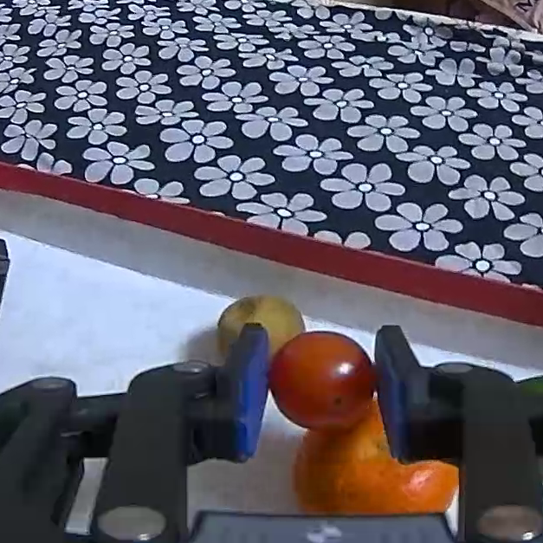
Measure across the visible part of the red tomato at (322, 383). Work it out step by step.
Actual size ≈ 2.1 cm
Edge pixels: (322, 331), (322, 428)
Apparent size = 428 − 331 = 97 px
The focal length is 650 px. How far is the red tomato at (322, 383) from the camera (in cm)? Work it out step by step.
Distance = focal length × actual size / apparent size = 650 × 2.1 / 97 = 14.1 cm
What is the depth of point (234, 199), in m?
0.301
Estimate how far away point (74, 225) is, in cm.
24.6
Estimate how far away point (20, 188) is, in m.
0.245
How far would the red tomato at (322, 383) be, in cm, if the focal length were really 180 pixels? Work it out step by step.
Distance = focal length × actual size / apparent size = 180 × 2.1 / 97 = 3.9 cm
